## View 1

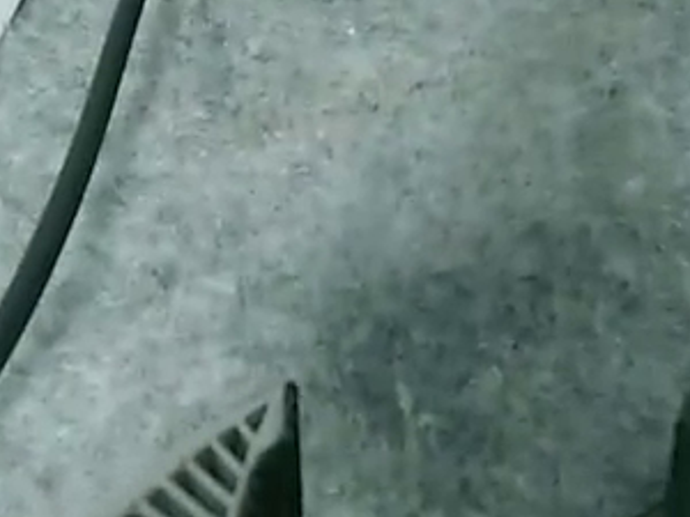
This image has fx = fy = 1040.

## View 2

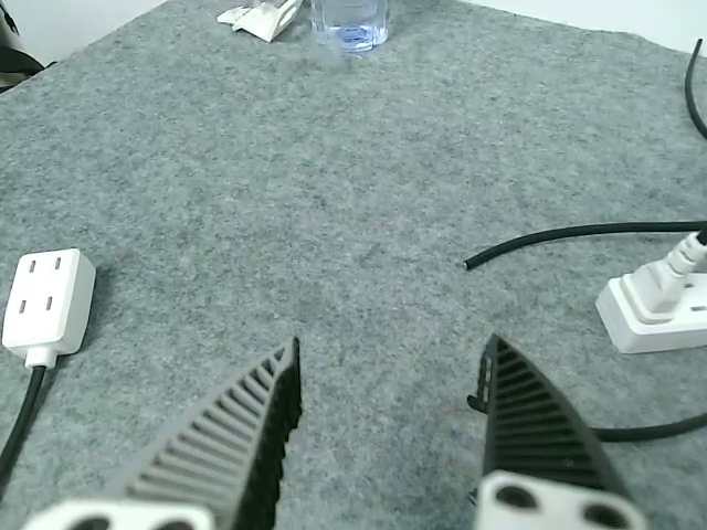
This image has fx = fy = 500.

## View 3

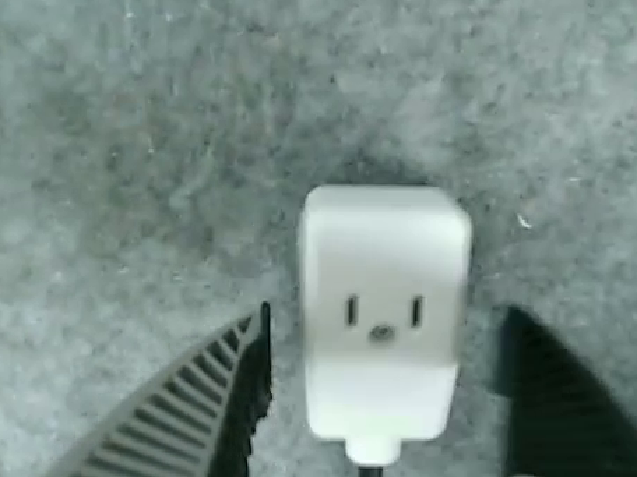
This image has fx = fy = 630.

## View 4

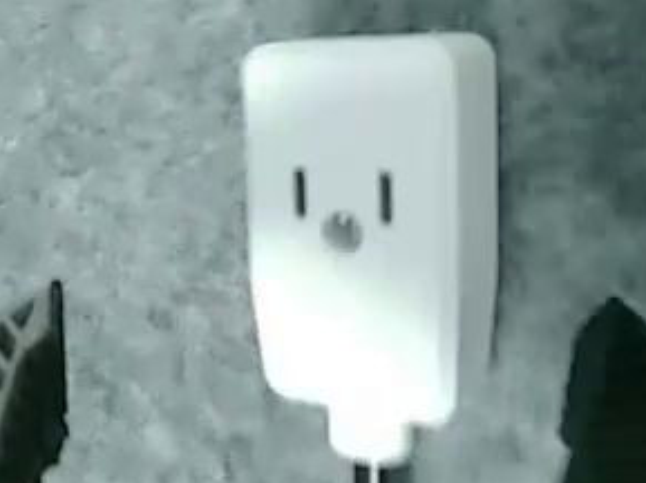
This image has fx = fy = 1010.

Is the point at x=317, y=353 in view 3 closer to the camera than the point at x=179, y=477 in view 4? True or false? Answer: True.
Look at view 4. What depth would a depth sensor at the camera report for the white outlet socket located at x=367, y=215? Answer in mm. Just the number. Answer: 140
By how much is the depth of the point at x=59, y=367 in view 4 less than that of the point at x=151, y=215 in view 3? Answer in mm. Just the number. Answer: 26
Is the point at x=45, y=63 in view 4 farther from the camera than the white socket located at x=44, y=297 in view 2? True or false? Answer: False.
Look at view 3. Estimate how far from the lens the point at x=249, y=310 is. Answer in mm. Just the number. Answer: 144
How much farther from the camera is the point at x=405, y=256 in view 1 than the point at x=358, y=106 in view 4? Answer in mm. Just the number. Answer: 27
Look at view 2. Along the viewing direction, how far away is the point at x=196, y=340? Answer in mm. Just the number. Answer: 232
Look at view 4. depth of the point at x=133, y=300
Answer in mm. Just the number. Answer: 182
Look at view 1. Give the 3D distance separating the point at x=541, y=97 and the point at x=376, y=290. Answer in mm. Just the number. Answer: 41
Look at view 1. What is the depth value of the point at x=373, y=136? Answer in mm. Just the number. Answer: 169
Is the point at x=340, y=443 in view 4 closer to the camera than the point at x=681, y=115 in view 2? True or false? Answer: True.
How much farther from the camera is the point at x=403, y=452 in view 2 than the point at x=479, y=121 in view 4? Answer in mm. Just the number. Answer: 53
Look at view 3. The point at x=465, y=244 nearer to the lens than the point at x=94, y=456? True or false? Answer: False.
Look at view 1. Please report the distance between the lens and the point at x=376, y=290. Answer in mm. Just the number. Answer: 164
